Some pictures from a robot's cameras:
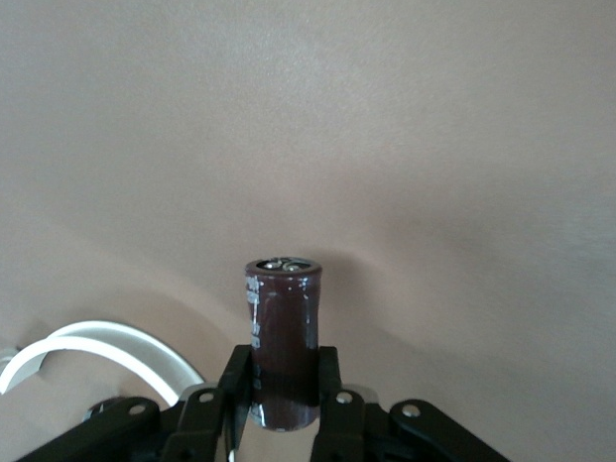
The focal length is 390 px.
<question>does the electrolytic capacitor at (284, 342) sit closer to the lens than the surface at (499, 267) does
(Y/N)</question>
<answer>Y.</answer>
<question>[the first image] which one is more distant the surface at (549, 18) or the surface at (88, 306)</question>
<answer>The surface at (88, 306).</answer>
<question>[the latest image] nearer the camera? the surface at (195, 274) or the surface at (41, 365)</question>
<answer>The surface at (195, 274).</answer>
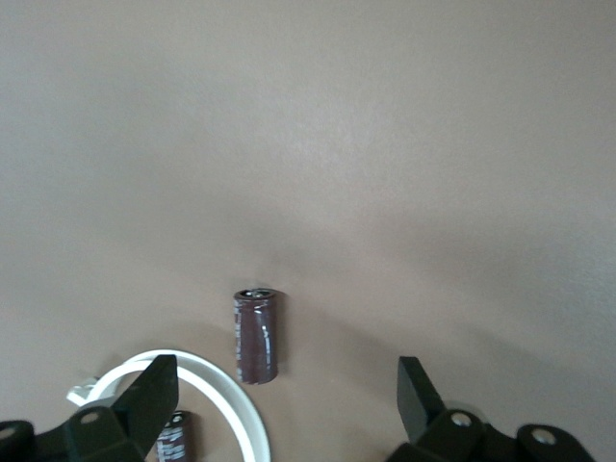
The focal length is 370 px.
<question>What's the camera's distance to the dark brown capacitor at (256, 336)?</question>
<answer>10.1 inches.</answer>
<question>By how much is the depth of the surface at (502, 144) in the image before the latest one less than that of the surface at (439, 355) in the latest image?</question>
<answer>3.2 inches.</answer>
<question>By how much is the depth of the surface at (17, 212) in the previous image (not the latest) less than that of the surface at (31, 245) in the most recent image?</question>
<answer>3.7 inches.</answer>
